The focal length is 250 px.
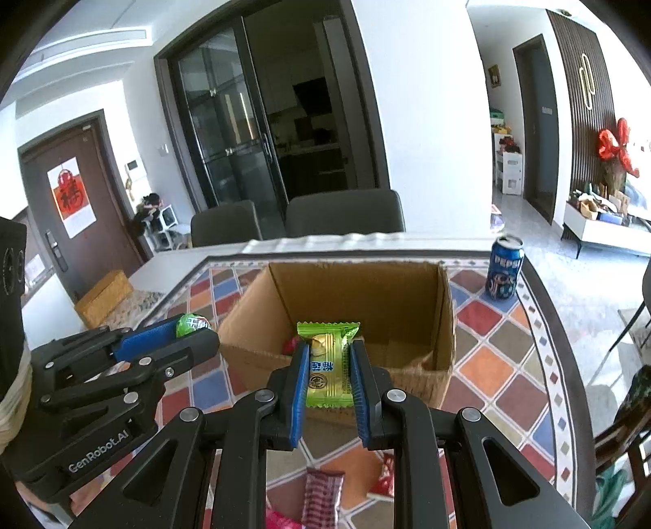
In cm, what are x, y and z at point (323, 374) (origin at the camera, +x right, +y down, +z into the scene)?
(-0.3, 4.4, 11.1)

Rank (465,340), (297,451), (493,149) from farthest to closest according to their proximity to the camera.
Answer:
(493,149) → (465,340) → (297,451)

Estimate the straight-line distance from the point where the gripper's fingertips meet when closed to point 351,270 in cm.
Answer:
18.7

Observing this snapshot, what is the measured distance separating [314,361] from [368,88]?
1.37 m

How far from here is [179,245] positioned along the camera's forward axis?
1883mm

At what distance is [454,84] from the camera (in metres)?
0.86

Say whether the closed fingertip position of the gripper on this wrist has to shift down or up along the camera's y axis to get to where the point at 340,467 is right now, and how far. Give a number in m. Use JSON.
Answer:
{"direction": "down", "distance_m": 0.183}

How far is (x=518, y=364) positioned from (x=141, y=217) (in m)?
2.56

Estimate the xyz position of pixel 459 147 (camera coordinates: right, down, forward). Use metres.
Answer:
(0.689, -0.702, 1.057)

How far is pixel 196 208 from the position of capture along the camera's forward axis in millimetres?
1838

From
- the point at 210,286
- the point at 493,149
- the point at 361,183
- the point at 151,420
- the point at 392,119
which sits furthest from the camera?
the point at 493,149

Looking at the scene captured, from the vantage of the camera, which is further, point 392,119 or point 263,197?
point 263,197

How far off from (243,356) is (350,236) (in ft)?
1.79

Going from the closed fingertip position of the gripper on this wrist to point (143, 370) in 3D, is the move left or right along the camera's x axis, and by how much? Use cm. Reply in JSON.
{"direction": "left", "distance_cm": 7.7}

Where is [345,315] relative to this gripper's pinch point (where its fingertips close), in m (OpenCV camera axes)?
(0.023, 0.015, 0.228)

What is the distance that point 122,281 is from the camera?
726 millimetres

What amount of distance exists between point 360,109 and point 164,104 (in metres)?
1.54

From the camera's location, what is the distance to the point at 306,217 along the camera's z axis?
77.8 cm

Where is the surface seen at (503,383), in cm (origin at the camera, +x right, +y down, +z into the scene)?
(24.1, 14.2, 26.5)

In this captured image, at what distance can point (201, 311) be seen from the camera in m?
0.56

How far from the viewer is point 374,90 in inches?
39.42

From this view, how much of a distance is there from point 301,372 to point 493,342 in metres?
0.36

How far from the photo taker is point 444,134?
104.5cm

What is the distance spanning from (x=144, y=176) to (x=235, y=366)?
96.99 inches

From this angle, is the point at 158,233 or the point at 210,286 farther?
the point at 158,233

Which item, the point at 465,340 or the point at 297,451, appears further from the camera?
the point at 465,340

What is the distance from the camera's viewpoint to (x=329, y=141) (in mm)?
3125
